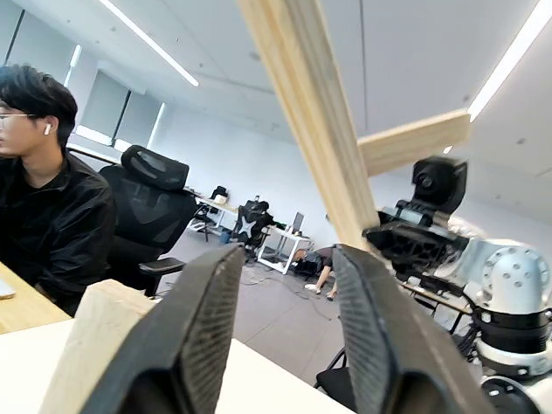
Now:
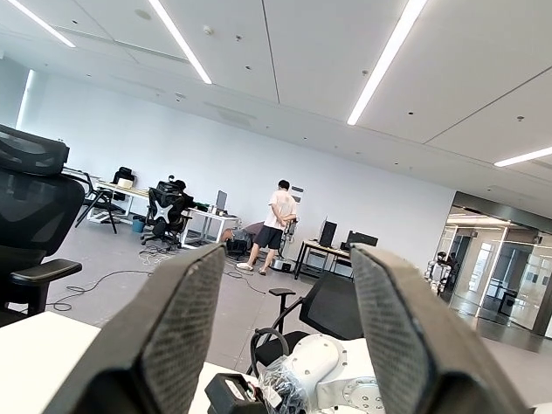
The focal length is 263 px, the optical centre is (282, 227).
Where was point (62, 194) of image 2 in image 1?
[180, 205]
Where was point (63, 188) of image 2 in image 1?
[182, 201]
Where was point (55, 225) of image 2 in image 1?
[171, 230]
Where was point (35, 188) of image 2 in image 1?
[162, 199]
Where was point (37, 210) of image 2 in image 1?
[161, 217]
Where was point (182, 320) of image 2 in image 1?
on the gripper
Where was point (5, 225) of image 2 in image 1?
[138, 226]
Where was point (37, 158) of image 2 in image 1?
[168, 176]
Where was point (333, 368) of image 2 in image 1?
hidden
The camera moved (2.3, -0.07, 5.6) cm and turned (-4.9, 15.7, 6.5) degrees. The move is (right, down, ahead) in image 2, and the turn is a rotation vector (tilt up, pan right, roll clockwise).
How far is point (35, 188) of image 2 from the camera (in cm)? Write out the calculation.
In image 1: (162, 199)
Lens distortion: small
With the camera's turn undone = (162, 199) rotated by (4.9, -15.7, -6.5) degrees = (53, 190)
Parallax in x = 53 − 35 = 18 px
Pixels from centre = 53 − 282 = -229 px
Depth = (focal length × move right − pixels from centre × move ahead) / parallax = (263 × 2.3 − (-229) × 5.6) / 18 = (604.9 − (-1282.4)) / 18 = 1887.3 / 18 = 104.8 cm
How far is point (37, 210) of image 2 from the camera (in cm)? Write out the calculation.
In image 1: (161, 217)
Lens distortion: small
With the camera's turn undone = (161, 217) rotated by (4.9, -15.7, -6.5) degrees = (55, 211)
Parallax in x = 55 − 37 = 18 px
Pixels from centre = 55 − 282 = -227 px
Depth = (focal length × move right − pixels from centre × move ahead) / parallax = (263 × 2.3 − (-227) × 5.6) / 18 = (604.9 − (-1271.2)) / 18 = 1876.1 / 18 = 104.2 cm
